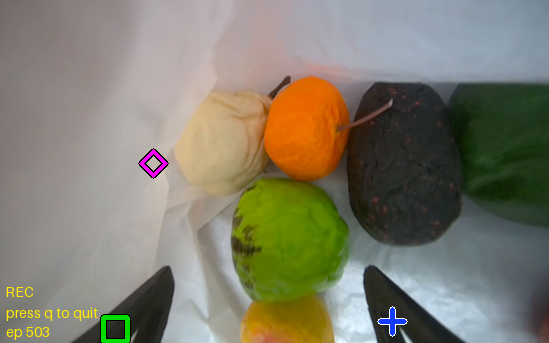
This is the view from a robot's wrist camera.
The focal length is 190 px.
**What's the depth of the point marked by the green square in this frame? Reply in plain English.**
The point marked by the green square is at a depth of 6.1 cm.

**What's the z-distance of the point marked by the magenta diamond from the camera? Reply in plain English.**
The distance from the camera to the point marked by the magenta diamond is 22.7 cm.

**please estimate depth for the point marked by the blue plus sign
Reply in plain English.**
The camera is separated from the point marked by the blue plus sign by 7.8 cm.

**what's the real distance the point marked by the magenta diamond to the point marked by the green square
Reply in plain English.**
The point marked by the magenta diamond and the point marked by the green square are 19.4 cm apart.

